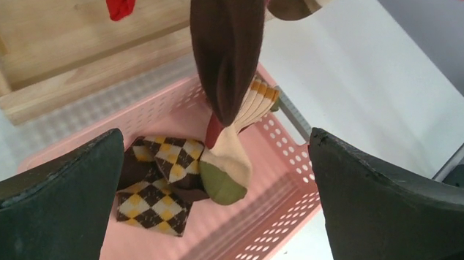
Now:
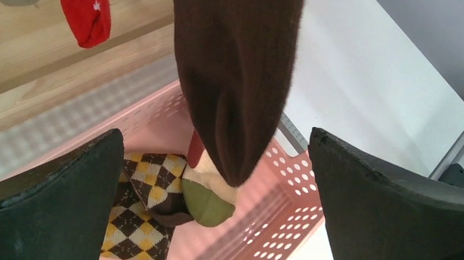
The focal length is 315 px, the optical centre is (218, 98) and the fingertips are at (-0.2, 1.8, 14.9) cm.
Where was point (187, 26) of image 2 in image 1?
[199, 6]
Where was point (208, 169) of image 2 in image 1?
[223, 152]
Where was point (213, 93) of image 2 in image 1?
[217, 59]
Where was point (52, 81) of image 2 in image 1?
[90, 70]
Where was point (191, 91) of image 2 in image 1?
[201, 59]
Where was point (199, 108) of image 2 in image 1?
[206, 71]
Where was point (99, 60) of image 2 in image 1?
[130, 54]
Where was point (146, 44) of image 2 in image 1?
[171, 41]
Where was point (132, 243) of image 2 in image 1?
[155, 213]
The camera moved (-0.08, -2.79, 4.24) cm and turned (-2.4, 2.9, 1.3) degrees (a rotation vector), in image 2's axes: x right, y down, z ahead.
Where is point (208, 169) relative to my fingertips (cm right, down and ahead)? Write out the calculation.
In image 1: (223, 152)
Lens distortion: small
With the camera's turn undone = (223, 152) rotated by (2.4, -2.9, -1.3) degrees = (208, 139)
Shift in y = 139 - 169 = -30 px
Pixels from centre = 139 - 98 = 41 px
Depth = (focal length · move down - pixels from centre · move ahead) / shift = (315 · (-2.79) - 41 · 4.24) / (-30) = (-878.85 - 173.84) / (-30) = -1052.69 / (-30) = 35.1 cm
Right of the camera = (x - centre x) · depth / focal length = (208 - 218) · 35.1 / 315 = -1.1 cm
Down from the camera = (y - centre y) · depth / focal length = (169 - 98) · 35.1 / 315 = 7.9 cm
Offset = (right, down, depth) - fingertips = (-1.1, 7.9, 35.1) - (-0.2, 1.8, 14.9) = (-0.9, 6.1, 20.2) cm
Between the fingers? no
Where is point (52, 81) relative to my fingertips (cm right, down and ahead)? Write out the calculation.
In image 1: (90, 70)
Lens distortion: small
With the camera's turn undone = (90, 70) rotated by (2.4, -2.9, -1.3) degrees = (70, 59)
Shift in y = 59 - 81 = -22 px
Pixels from centre = 59 - 98 = -39 px
Depth = (focal length · move down - pixels from centre · move ahead) / shift = (315 · (-2.79) - (-39) · 4.24) / (-22) = (-878.85 - (-165.36)) / (-22) = -713.49 / (-22) = 32.4 cm
Right of the camera ≈ -17.2 cm
Down from the camera ≈ -1.8 cm
Offset = (right, down, depth) - fingertips = (-17.2, -1.8, 32.4) - (-0.2, 1.8, 14.9) = (-17.0, -3.6, 17.5) cm
Between the fingers? no
